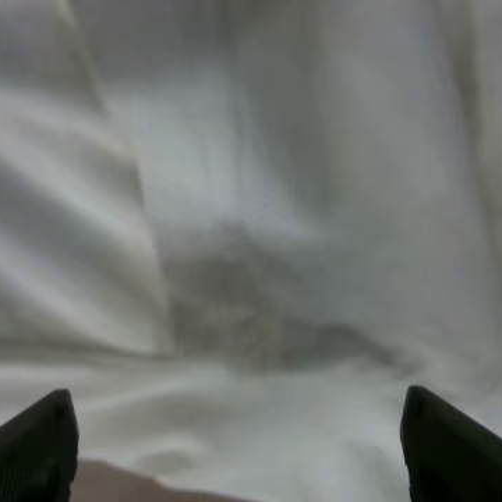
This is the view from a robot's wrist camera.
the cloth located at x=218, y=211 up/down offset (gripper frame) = up 1.3 inches
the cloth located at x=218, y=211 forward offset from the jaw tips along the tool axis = 1.2 inches
